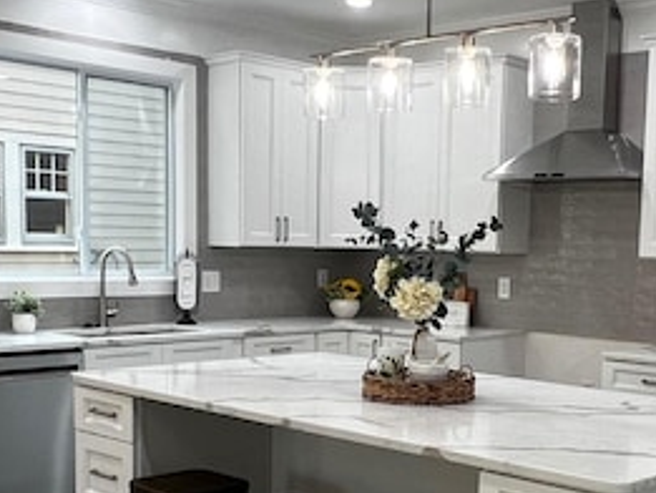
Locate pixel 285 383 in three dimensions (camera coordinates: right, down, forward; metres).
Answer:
(-0.15, 0.49, 3.48)

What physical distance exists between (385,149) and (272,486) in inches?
115

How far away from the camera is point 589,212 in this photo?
552 centimetres

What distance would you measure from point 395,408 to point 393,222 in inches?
126

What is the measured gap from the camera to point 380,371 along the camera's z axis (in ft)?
10.5

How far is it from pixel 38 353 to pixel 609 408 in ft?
9.20

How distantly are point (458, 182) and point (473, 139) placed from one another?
260 millimetres

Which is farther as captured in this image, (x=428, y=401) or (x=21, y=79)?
(x=21, y=79)

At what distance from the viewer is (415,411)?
297cm

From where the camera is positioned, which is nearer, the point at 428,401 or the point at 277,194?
the point at 428,401

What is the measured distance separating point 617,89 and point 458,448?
348 cm

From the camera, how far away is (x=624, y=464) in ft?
7.25

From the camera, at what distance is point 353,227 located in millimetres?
6320

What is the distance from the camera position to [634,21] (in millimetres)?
5325

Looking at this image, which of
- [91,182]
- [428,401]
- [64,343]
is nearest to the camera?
[428,401]

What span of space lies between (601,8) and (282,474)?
3090 millimetres

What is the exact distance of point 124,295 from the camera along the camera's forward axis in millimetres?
5763

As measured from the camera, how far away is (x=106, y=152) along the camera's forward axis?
5.86m

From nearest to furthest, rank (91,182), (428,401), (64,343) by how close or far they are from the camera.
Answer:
(428,401)
(64,343)
(91,182)

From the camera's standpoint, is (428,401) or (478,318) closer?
(428,401)

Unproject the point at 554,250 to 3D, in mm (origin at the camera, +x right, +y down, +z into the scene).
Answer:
(1324, 22, 5680)

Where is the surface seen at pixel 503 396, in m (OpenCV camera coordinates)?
(0.60, 0.51, 3.27)

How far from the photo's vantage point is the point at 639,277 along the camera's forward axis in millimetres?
5261
